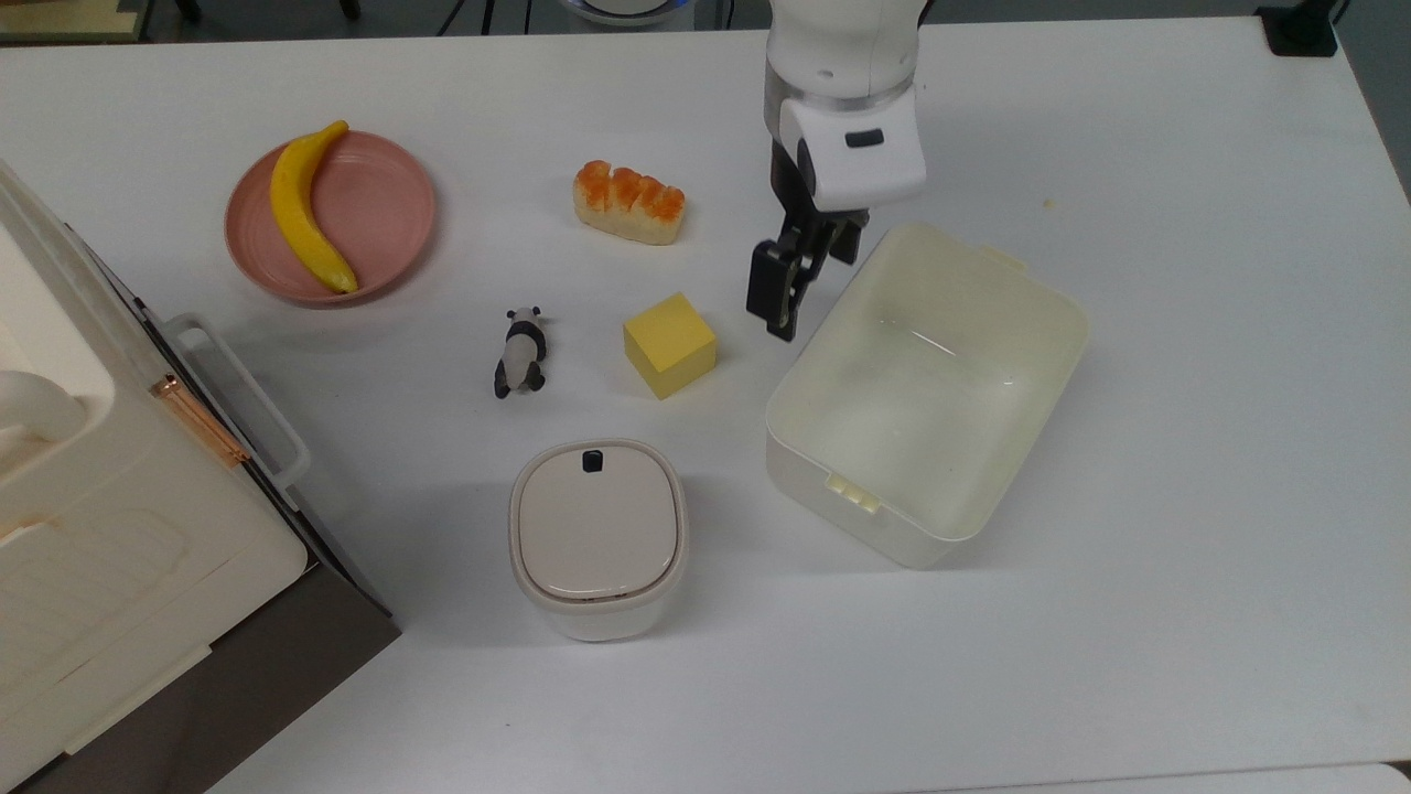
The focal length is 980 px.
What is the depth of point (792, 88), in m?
0.557
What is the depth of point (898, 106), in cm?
55.9
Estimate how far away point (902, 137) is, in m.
0.554
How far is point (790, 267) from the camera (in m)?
0.645
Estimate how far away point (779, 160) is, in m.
0.620
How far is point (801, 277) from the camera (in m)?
0.676
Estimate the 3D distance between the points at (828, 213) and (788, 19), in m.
0.138
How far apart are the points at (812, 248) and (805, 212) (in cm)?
4.1
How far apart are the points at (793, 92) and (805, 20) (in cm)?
4.7
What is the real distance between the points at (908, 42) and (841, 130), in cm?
5.9
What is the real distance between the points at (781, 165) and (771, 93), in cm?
5.4
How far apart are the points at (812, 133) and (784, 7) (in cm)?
6.9
